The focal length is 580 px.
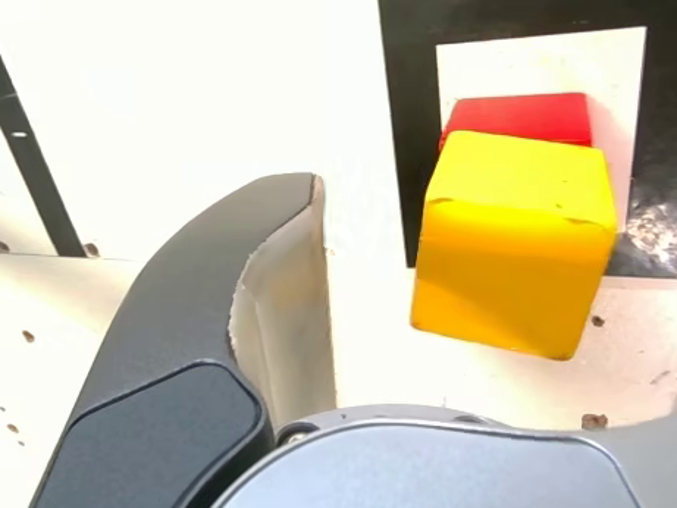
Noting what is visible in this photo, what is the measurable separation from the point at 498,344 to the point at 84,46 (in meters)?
0.198

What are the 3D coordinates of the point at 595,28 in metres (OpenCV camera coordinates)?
(0.077, -0.068, 0.171)

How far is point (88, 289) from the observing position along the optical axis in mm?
309

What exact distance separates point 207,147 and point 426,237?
135 mm

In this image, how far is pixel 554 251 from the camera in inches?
4.85

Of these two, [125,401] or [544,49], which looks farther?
[544,49]

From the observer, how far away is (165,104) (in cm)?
23.1

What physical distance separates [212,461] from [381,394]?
227mm

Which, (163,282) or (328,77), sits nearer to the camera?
(163,282)

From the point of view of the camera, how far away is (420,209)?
222 mm

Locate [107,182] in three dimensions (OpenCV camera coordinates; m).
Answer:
(-0.108, -0.033, 0.263)

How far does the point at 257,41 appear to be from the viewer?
204mm

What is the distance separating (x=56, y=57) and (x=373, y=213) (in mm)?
149

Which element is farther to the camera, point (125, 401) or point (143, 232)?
point (143, 232)

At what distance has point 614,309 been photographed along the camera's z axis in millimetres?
220

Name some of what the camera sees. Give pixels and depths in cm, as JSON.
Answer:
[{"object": "thin black strip", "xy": [2, 85], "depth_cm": 25.1}, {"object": "red cube", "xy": [517, 116], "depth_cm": 17.3}, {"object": "yellow cube", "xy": [514, 242], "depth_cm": 12.5}]

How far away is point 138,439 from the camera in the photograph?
0.066 metres

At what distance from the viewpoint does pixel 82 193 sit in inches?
10.67
